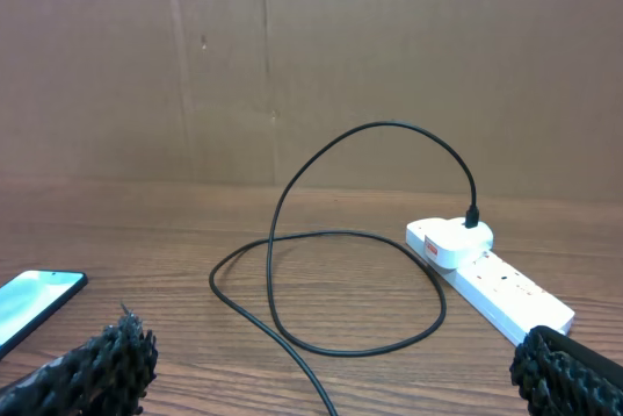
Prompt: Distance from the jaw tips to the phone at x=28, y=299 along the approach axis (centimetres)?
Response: Approx. 22.0 cm

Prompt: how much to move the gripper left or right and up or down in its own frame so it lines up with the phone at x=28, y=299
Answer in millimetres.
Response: Left by 311 mm, then down by 164 mm

